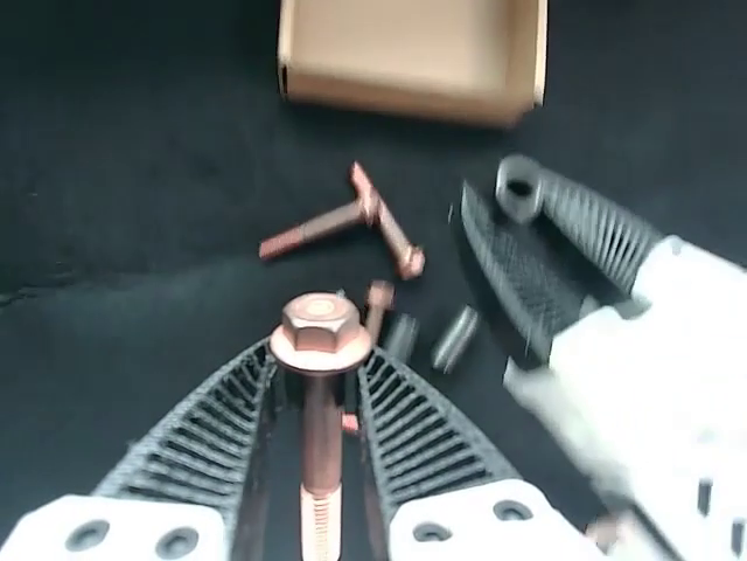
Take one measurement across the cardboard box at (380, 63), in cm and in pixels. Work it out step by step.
Physical size ≈ 15.4 cm
Opposite edges: (278, 63), (544, 63)
Apparent size = 544 − 278 = 266 px
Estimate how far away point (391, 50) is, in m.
0.339
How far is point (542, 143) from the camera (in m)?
0.349
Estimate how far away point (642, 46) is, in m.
0.371
